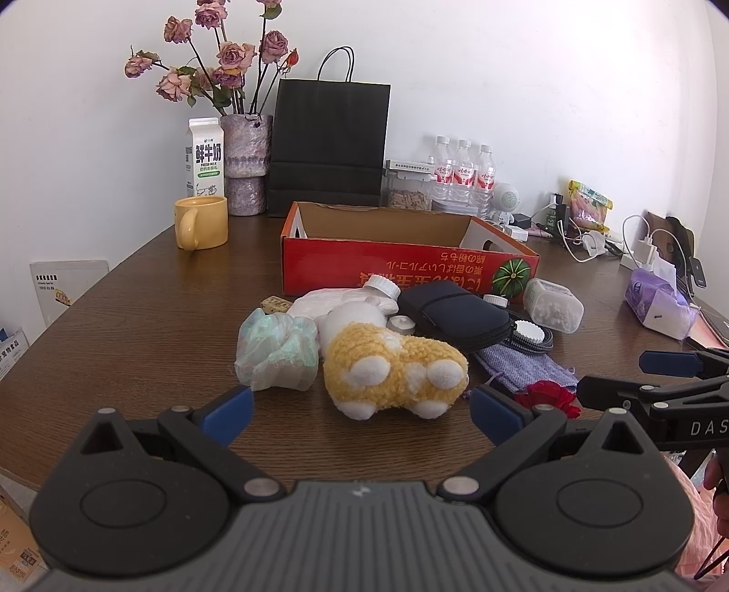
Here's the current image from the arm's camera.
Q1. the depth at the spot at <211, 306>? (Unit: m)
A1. I'd say 0.362 m.

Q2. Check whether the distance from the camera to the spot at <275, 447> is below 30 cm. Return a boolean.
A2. true

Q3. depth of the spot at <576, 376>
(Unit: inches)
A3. Roughly 11.7 in from the viewpoint.

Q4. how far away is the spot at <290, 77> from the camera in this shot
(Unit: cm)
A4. Somewhere near 70.6 cm.

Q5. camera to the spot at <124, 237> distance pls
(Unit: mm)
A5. Around 828 mm.

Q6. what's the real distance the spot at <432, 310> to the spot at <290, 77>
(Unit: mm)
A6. About 737 mm apart.

